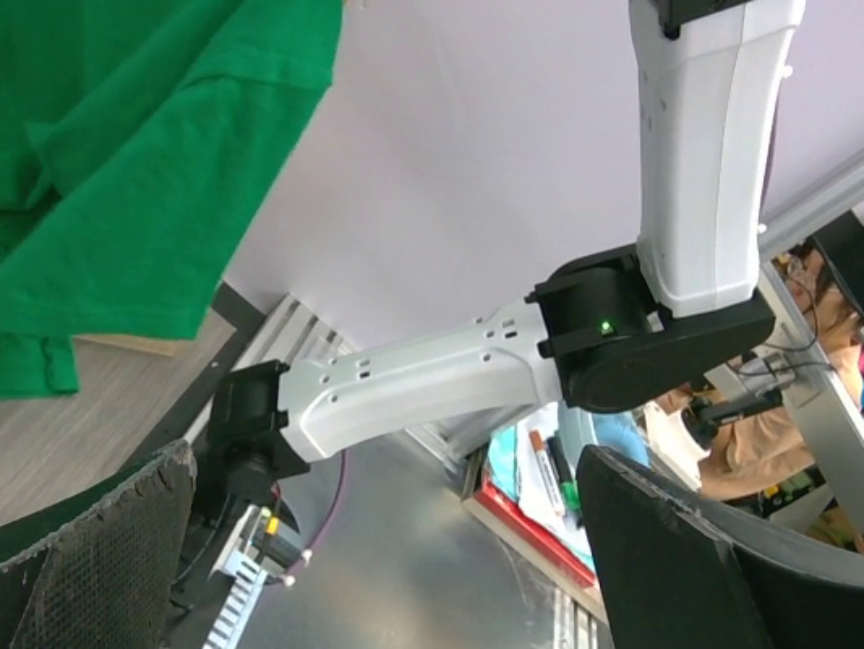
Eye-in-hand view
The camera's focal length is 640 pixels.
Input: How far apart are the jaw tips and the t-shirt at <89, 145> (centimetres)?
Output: 30.0
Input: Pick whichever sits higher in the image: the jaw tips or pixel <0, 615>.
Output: the jaw tips
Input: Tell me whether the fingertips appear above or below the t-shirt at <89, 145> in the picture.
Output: below
